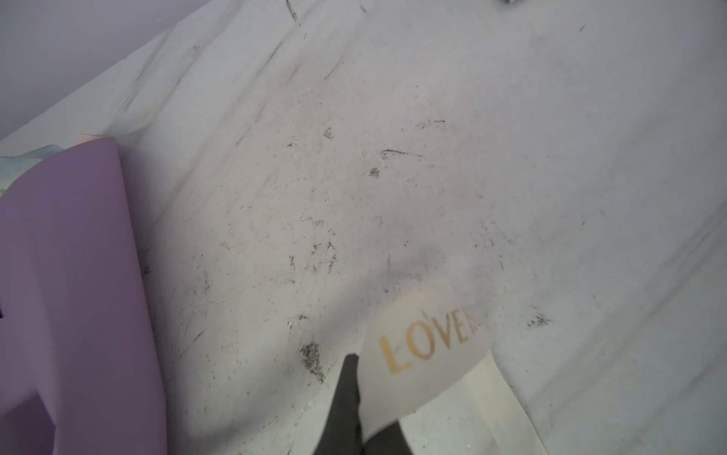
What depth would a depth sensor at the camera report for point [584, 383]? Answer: About 14.9cm
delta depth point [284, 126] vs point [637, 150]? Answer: About 7.4cm
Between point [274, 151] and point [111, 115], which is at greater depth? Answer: Point [111, 115]
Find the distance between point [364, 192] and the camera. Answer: About 20.6cm
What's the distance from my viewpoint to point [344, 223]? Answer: About 20.5cm
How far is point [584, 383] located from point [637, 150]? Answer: About 14.0cm
